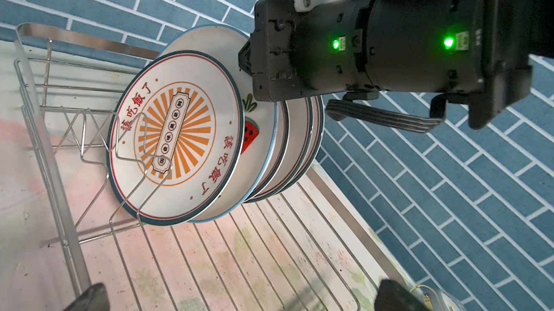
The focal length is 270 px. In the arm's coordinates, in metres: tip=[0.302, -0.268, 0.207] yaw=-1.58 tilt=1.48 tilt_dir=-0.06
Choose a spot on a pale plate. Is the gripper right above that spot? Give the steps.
Pale plate: at (220, 42)
Going straight down, the gripper lands: below the picture
Offset right in the picture ≈ -0.024 m
Offset up in the picture ≈ 0.247 m
Picture right, in the arm's axes = (cos(yaw), sin(yaw)) = (cos(-1.58), sin(-1.58)) = (-0.009, -1.000)
Picture up, in the arm's axes = (-sin(yaw), cos(yaw)) = (1.000, -0.009)
Move = offset right × picture right + offset up × picture up = -0.024 × (-0.009, -1.000) + 0.247 × (1.000, -0.009) = (0.247, 0.022) m
New position = tip + move = (0.302, -0.268) + (0.247, 0.022) = (0.549, -0.246) m
Length of the move = √(0.247² + 0.022²) = 0.248 m
Lined up (within 0.02 m)? 0.248 ≥ 0.02, so no
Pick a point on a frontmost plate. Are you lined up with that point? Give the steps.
Frontmost plate: at (177, 128)
Going straight down, the gripper lands: below the picture
Offset right in the picture ≈ -0.023 m
Offset up in the picture ≈ 0.215 m
Picture right, in the arm's axes = (cos(yaw), sin(yaw)) = (cos(-1.58), sin(-1.58)) = (-0.009, -1.000)
Picture up, in the arm's axes = (-sin(yaw), cos(yaw)) = (1.000, -0.009)
Move = offset right × picture right + offset up × picture up = -0.023 × (-0.009, -1.000) + 0.215 × (1.000, -0.009) = (0.215, 0.021) m
New position = tip + move = (0.302, -0.268) + (0.215, 0.021) = (0.517, -0.247) m
Length of the move = √(0.215² + 0.021²) = 0.216 m
Lined up (within 0.02 m)? 0.216 ≥ 0.02, so no
